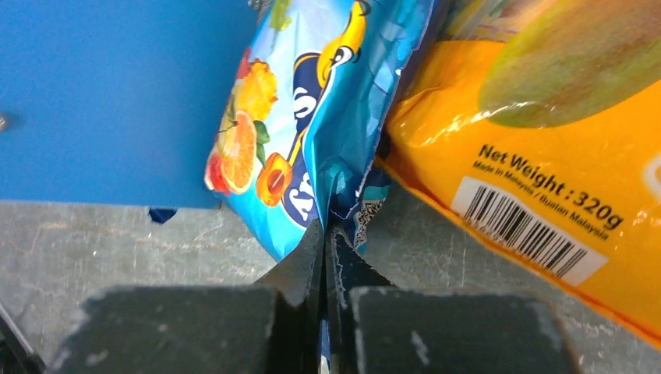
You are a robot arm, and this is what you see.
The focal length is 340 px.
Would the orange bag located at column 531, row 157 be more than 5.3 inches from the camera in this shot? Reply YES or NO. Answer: NO
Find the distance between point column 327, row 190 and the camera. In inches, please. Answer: 5.1 inches
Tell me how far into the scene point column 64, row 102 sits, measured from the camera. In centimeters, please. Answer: 16.9 centimeters
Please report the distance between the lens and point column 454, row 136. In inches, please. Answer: 4.4 inches
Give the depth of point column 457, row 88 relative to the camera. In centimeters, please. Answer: 11.0 centimeters
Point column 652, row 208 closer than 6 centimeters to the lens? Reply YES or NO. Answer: NO
